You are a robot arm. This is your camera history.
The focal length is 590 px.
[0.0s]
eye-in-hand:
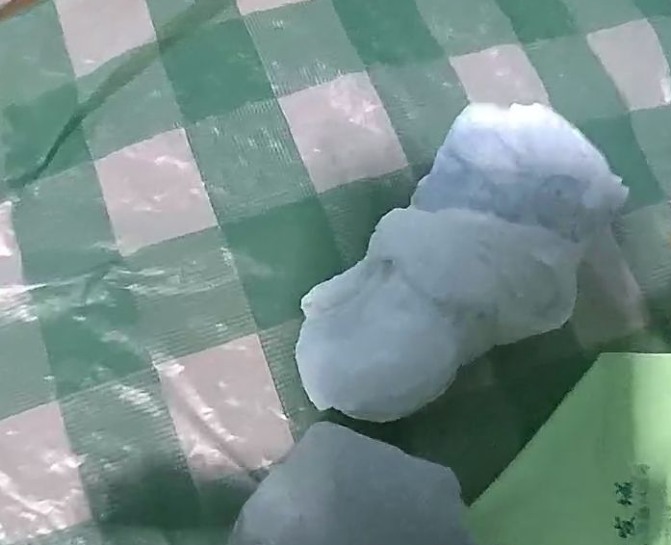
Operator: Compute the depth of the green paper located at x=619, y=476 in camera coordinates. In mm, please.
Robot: Approximately 147 millimeters.
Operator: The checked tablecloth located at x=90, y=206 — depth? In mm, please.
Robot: Approximately 163 millimeters.
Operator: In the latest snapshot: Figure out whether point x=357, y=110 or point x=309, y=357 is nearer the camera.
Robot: Point x=309, y=357.
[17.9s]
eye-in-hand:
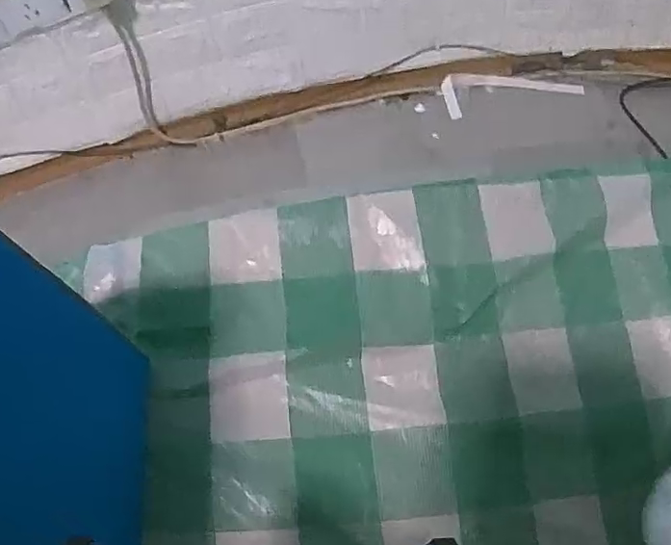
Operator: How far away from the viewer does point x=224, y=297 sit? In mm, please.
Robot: Approximately 234 millimeters.
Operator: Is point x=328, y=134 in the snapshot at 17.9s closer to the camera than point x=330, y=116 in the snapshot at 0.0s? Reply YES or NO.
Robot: NO.
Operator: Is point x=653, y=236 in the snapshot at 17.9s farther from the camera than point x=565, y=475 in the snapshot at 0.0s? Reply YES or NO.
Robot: YES.
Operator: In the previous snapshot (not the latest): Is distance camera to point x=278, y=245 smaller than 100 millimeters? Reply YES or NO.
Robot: NO.
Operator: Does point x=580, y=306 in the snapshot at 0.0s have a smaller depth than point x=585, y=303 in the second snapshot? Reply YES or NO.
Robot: YES.
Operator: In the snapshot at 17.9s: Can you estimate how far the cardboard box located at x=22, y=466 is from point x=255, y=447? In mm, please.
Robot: Approximately 96 millimeters.
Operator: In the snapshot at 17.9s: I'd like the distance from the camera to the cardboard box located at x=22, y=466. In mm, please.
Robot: Approximately 123 millimeters.
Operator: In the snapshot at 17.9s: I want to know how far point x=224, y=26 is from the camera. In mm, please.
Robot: Approximately 698 millimeters.
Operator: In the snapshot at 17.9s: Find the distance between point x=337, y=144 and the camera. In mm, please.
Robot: Approximately 796 millimeters.
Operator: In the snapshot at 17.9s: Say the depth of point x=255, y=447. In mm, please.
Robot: Approximately 205 millimeters.
